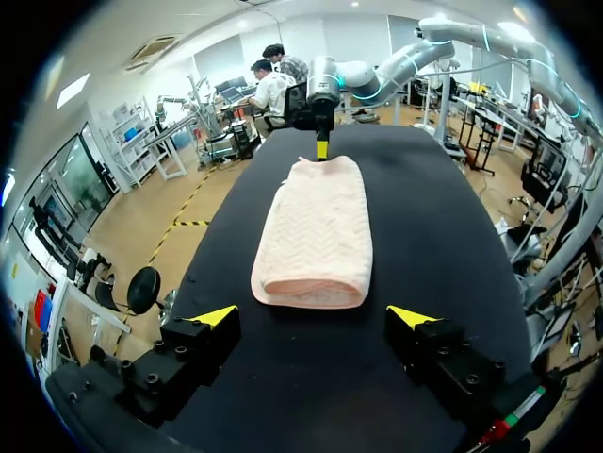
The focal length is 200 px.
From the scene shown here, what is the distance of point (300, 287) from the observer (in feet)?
0.882

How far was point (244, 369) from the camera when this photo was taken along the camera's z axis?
9.07 inches

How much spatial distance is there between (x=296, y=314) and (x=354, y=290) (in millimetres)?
97

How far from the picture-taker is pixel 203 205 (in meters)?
1.778

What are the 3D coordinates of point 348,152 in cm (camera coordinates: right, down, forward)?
(11.9, -25.4, 57.8)

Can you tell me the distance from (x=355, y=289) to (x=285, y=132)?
0.736 meters

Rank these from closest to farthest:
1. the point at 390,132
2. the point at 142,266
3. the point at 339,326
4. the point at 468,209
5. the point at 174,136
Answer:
the point at 339,326, the point at 468,209, the point at 390,132, the point at 142,266, the point at 174,136

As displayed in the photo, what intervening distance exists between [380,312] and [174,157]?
289.0 cm

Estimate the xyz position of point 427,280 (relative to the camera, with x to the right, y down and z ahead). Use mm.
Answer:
(193, 77, 282)

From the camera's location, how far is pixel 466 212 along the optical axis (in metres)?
0.359

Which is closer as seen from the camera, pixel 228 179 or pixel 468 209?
pixel 468 209

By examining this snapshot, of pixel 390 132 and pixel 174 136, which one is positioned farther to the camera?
pixel 174 136

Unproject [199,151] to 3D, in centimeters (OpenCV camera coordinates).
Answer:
(-161.9, -121.1, 242.3)

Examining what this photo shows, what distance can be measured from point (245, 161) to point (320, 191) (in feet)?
6.892

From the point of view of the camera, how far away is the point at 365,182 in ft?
1.525

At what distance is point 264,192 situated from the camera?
19.60 inches

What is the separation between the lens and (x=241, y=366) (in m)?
0.233

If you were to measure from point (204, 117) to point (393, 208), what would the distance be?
2.736 meters

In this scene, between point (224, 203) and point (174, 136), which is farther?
point (174, 136)

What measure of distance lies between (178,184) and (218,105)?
136.6 cm

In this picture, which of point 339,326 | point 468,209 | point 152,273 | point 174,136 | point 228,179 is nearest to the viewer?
point 339,326

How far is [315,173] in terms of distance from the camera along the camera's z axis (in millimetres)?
462

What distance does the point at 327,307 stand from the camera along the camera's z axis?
276 millimetres
